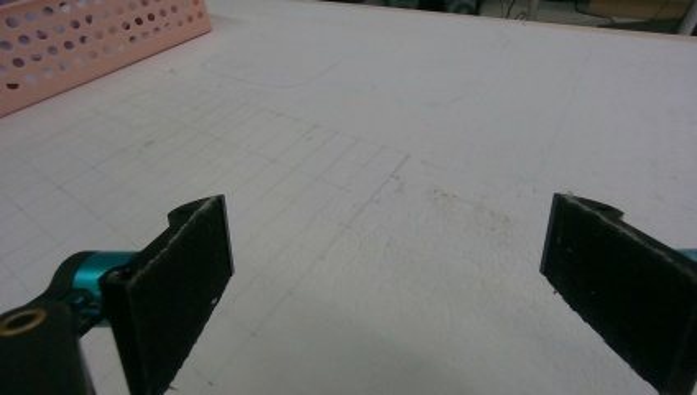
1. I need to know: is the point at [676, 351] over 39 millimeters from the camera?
yes
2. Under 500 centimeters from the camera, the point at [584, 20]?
yes
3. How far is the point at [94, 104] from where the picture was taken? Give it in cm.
34.0 centimeters
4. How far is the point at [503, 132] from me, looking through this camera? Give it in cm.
24.2 centimeters
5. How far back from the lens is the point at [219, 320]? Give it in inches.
6.3 inches
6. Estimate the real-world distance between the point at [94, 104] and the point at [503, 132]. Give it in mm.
365 millimeters
